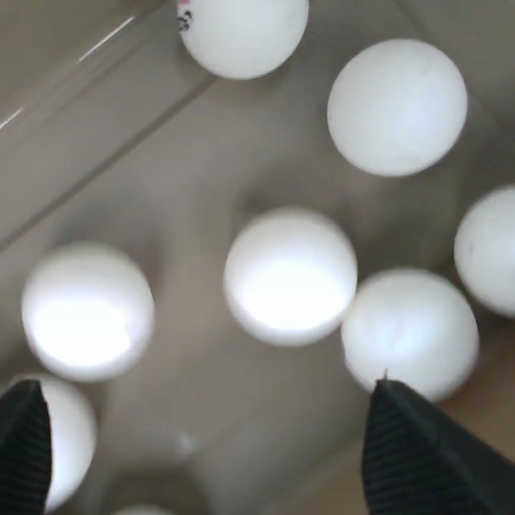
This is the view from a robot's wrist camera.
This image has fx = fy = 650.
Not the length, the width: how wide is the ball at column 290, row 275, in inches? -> 1.5 inches.
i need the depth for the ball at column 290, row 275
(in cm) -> 18.8 centimetres.
